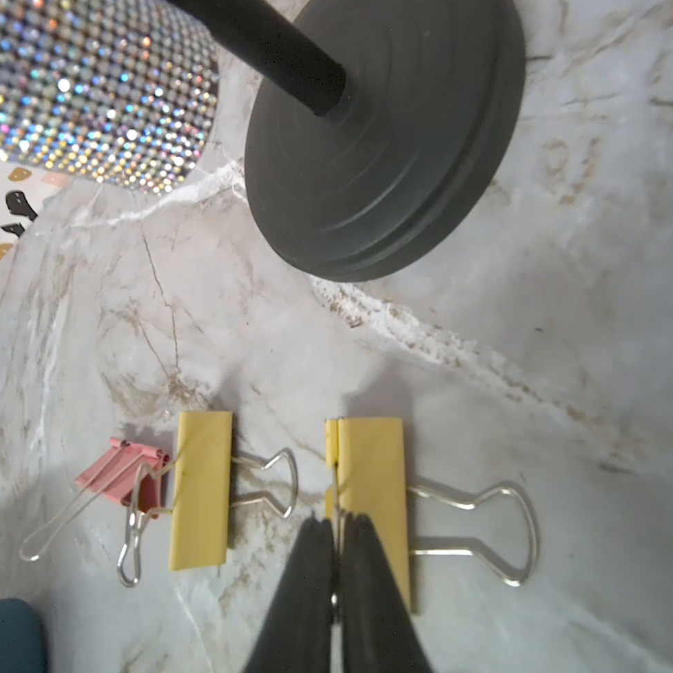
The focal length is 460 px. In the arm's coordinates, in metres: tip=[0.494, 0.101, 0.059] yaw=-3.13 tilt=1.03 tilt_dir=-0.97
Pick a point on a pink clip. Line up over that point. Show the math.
Pink clip: pixel (111, 477)
Spot straight below the gripper: (443, 519)
Gap right in the picture ≈ -0.167 m
Gap up in the picture ≈ 0.003 m
Picture right, in the arm's axes = (cos(yaw), sin(yaw)) = (cos(-3.13), sin(-3.13)) = (-1.000, -0.012)
Picture up, in the arm's axes = (-sin(yaw), cos(yaw)) = (0.012, -1.000)
Move = gap right * picture right + gap up * picture up = -0.167 * (-1.000, -0.012) + 0.003 * (0.012, -1.000) = (0.167, -0.001) m
Target = tip + move = (0.494, 0.101) + (0.167, -0.001) = (0.661, 0.100) m
Distance to move = sqrt(0.167^2 + (-0.001)^2) = 0.167 m
Lined up already (within 0.02 m)? 0.167 >= 0.02, so no
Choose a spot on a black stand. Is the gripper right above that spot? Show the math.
Black stand: pixel (391, 90)
Spot straight below the gripper: (443, 519)
Gap right in the picture ≈ 0.005 m (measured in the arm's xy plane; from this camera angle, the point appears left of the landing spot)
Gap up in the picture ≈ 0.111 m
Picture right, in the arm's axes = (cos(yaw), sin(yaw)) = (cos(-3.13), sin(-3.13)) = (-1.000, -0.012)
Picture up, in the arm's axes = (-sin(yaw), cos(yaw)) = (0.012, -1.000)
Move = gap right * picture right + gap up * picture up = 0.005 * (-1.000, -0.012) + 0.111 * (0.012, -1.000) = (-0.004, -0.111) m
Target = tip + move = (0.494, 0.101) + (-0.004, -0.111) = (0.490, -0.010) m
Distance to move = sqrt((-0.004)^2 + (-0.111)^2) = 0.111 m
Lined up (within 0.02 m)? 0.111 >= 0.02, so no
